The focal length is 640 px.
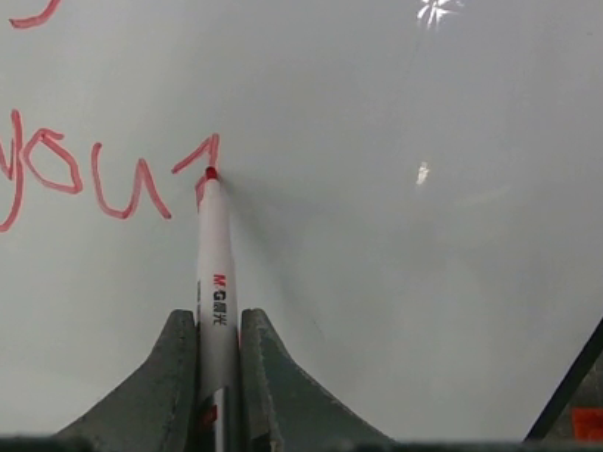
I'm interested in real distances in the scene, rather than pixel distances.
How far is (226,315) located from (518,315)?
0.358ft

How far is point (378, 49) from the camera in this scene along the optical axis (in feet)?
0.539

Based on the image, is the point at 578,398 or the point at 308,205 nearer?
the point at 308,205

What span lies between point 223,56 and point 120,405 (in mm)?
106

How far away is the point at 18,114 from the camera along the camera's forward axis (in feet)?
0.582

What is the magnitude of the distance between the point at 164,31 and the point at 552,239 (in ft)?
0.402

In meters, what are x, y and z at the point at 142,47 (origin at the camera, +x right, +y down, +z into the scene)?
(-0.042, -0.047, 0.166)

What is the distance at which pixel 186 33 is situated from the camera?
0.538ft

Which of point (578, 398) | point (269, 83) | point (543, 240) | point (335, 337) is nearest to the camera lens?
point (269, 83)

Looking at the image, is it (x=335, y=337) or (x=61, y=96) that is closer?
(x=61, y=96)

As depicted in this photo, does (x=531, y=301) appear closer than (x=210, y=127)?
No

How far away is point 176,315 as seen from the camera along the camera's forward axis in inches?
5.32

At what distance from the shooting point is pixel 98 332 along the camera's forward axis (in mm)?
220

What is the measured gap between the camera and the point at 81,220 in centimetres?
19.5

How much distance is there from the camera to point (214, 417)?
10.3cm

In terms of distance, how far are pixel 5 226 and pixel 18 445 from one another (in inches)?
7.26

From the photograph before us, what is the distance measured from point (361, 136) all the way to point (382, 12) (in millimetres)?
32

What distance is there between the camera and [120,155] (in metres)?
0.183

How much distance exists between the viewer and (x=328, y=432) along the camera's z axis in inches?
3.17

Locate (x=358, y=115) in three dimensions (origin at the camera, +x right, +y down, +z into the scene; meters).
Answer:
(0.015, -0.029, 0.173)

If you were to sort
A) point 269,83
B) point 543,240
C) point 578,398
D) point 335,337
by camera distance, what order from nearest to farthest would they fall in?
1. point 269,83
2. point 543,240
3. point 335,337
4. point 578,398

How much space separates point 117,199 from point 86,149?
0.059 feet

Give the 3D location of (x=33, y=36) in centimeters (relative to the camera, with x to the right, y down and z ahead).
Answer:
(-7.2, -5.1, 16.6)
